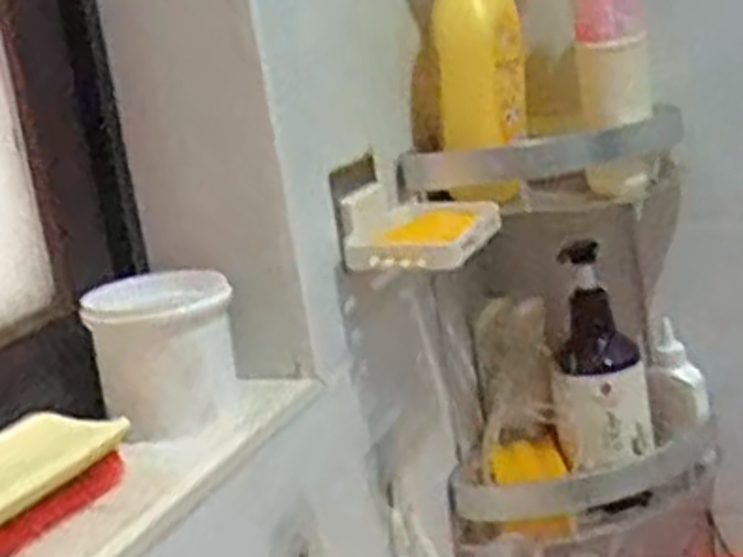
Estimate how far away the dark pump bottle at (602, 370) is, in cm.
94.2
